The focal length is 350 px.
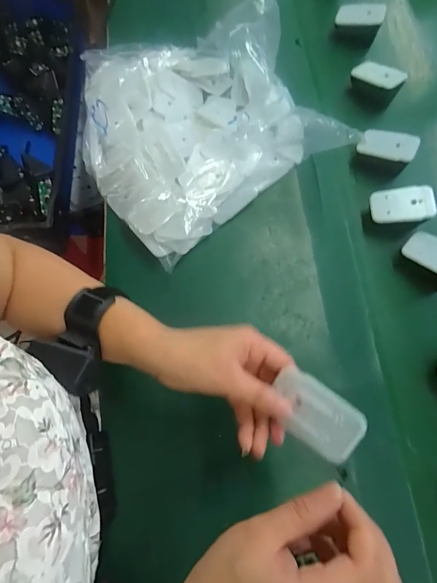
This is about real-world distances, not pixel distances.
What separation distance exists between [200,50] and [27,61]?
1.484ft

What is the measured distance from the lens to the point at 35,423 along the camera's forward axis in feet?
0.635

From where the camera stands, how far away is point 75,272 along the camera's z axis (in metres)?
0.337

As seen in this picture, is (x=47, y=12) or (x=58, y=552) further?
(x=47, y=12)

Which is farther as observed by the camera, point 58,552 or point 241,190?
point 241,190

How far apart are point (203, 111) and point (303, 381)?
1.181 feet

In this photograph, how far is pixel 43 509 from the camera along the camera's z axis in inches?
7.27

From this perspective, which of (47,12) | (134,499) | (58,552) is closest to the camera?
(58,552)

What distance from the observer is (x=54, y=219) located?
51.0cm

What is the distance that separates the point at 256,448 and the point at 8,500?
0.168 metres

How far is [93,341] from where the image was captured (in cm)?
29.0

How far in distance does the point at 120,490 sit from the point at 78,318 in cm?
22.8

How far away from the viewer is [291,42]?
52.1 cm

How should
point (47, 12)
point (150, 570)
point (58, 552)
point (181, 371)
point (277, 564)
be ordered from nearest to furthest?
point (58, 552) → point (277, 564) → point (181, 371) → point (150, 570) → point (47, 12)

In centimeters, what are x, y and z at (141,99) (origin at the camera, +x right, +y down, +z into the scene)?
(-9.5, -23.7, 43.3)

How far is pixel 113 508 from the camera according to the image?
12.84 inches

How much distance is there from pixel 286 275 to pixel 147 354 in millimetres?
211

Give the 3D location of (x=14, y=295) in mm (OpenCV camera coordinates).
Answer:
(-185, 3, 314)

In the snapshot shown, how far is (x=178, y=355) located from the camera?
26.6 cm

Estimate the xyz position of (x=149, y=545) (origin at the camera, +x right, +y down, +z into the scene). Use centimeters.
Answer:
(-7.3, 26.7, 36.9)

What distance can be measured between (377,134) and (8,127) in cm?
65.0

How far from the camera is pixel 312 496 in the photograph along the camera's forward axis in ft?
0.759

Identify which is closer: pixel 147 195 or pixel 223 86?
pixel 147 195
